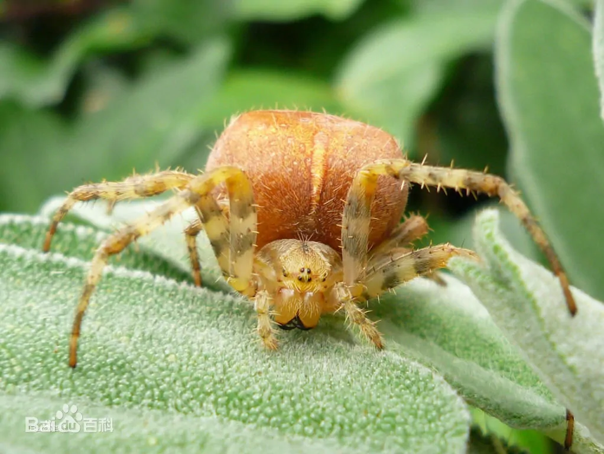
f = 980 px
Input: Tell me the distance from the viewpoint to the spider at (300, 219).
(a) 83 millimetres
(b) 137 millimetres
(c) 50 millimetres
(d) 229 millimetres
Output: (c)
